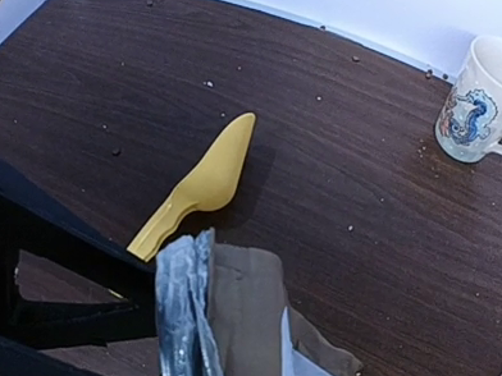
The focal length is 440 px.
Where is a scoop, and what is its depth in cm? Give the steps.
Pixel: (202, 180)
Edges: (184, 177), (220, 207)
Apparent size = sqrt((220 - 184)**2 + (207 - 177)**2) = 47 px
Actual size ~ 4.7 cm
Depth = focal length * actual size / apparent size = 440 * 4.7 / 47 = 44.0 cm
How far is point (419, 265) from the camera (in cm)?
42.3
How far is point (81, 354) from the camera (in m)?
0.396
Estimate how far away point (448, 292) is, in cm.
41.0
